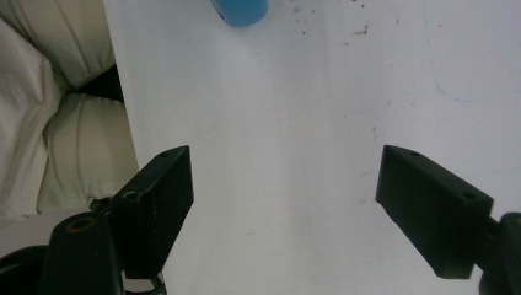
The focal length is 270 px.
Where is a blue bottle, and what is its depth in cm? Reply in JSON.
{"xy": [241, 12], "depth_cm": 21.5}
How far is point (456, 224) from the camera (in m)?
0.067
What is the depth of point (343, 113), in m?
0.257
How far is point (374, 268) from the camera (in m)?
0.265
